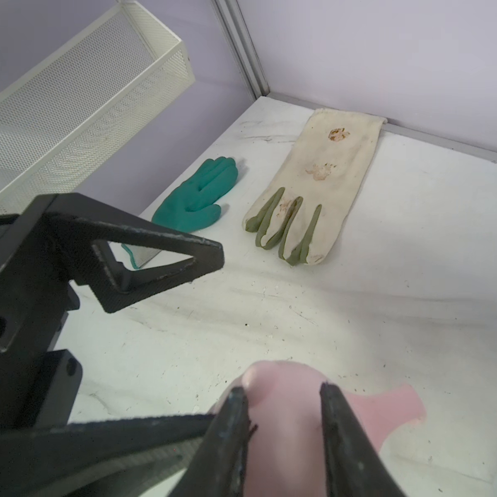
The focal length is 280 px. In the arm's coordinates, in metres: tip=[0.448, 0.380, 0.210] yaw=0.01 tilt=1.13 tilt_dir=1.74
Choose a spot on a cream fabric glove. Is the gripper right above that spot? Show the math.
Cream fabric glove: pixel (295, 216)
Going straight down, the gripper lands at: (288, 404)
Error right in the image ~ -0.040 m (as if seen from straight overhead; perspective puts the point's pixel right of the landing spot)
Error up in the image ~ 0.234 m
Image right, in the arm's axes = (cos(yaw), sin(yaw)) = (cos(0.01), sin(0.01)) = (1.000, 0.010)
Image up, in the arm's axes = (-sin(yaw), cos(yaw)) = (-0.010, 1.000)
Move = error right * image right + error up * image up = -0.040 * (1.000, 0.010) + 0.234 * (-0.010, 1.000) = (-0.042, 0.234) m
Goal = tip + move = (0.448, 0.380) + (-0.042, 0.234) = (0.406, 0.614) m
Length of the move = sqrt((-0.042)**2 + 0.234**2) = 0.238 m
Lined up (within 0.02 m)? 0.238 >= 0.02, so no
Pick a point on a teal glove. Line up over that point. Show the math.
Teal glove: pixel (188, 211)
Going straight down, the gripper lands at: (288, 404)
Error right in the image ~ -0.218 m
Error up in the image ~ 0.290 m
Image right, in the arm's axes = (cos(yaw), sin(yaw)) = (cos(0.01), sin(0.01)) = (1.000, 0.010)
Image up, in the arm's axes = (-sin(yaw), cos(yaw)) = (-0.010, 1.000)
Move = error right * image right + error up * image up = -0.218 * (1.000, 0.010) + 0.290 * (-0.010, 1.000) = (-0.221, 0.288) m
Goal = tip + move = (0.448, 0.380) + (-0.221, 0.288) = (0.227, 0.668) m
Length of the move = sqrt((-0.221)**2 + 0.288**2) = 0.363 m
Lined up before moving (within 0.02 m)? 0.363 >= 0.02, so no
